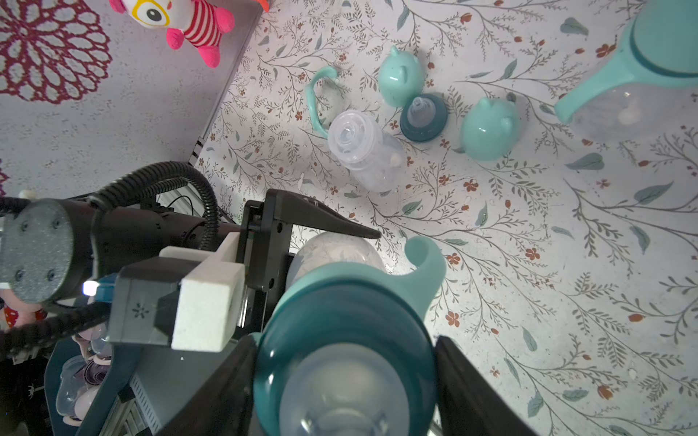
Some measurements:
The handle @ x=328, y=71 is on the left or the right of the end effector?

left

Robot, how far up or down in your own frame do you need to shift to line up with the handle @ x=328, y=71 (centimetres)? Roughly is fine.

up: 10

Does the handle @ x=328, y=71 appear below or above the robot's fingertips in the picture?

above

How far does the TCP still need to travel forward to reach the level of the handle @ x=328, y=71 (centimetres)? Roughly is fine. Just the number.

43

